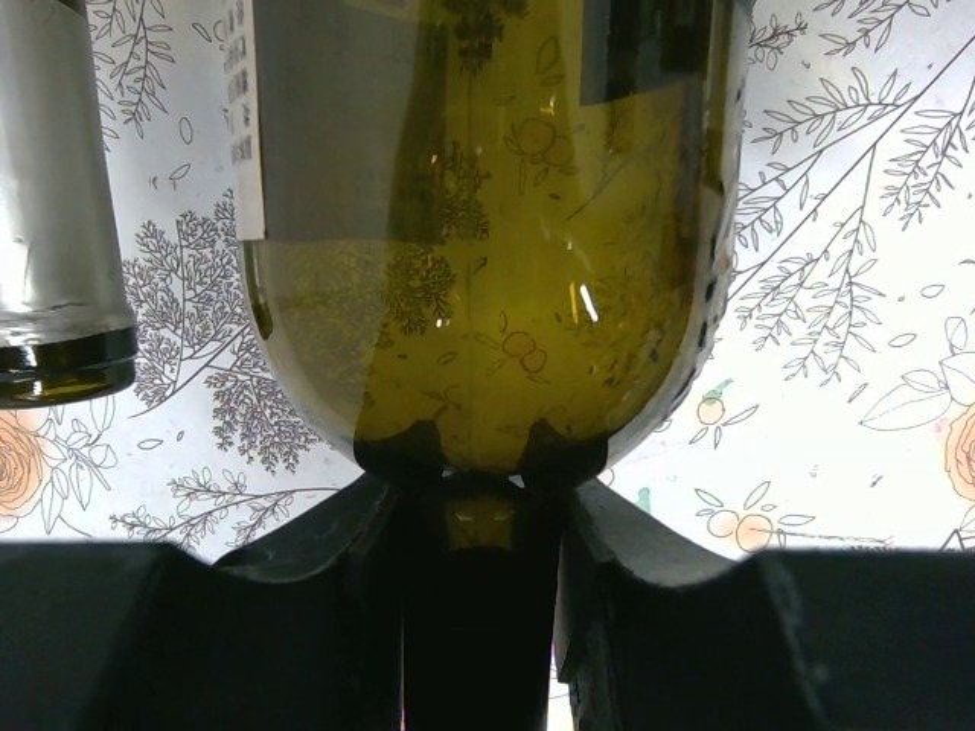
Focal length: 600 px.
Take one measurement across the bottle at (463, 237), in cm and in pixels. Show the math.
True size ≈ 6.9 cm
Edges: (241, 237), (728, 237)
Size in the image = 728 − 241 = 487 px
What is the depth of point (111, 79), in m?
0.17
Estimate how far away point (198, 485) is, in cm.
19.7
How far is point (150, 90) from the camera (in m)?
0.17
